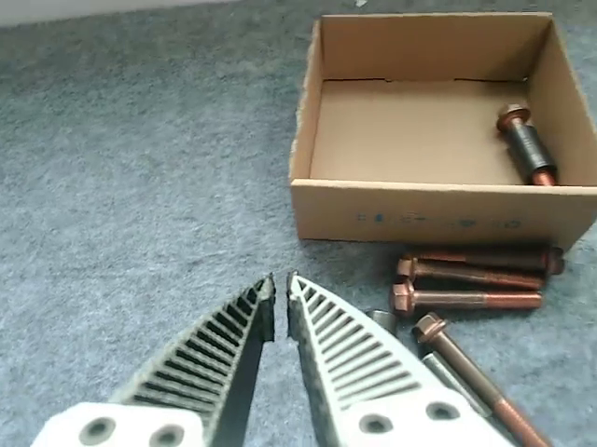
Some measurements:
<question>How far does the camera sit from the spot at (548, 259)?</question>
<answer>~214 millimeters</answer>
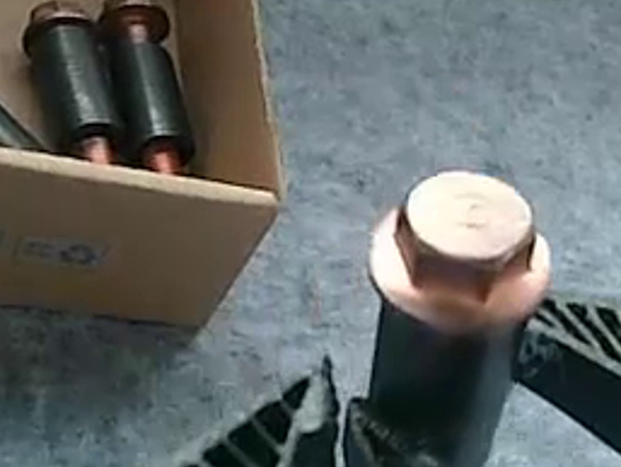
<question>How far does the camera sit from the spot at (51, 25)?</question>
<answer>~294 millimeters</answer>
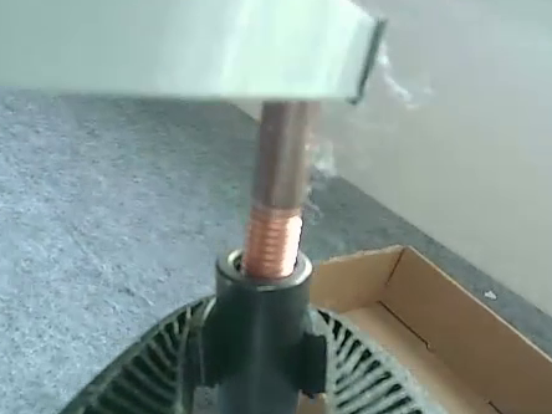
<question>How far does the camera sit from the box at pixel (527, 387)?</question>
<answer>~328 millimeters</answer>
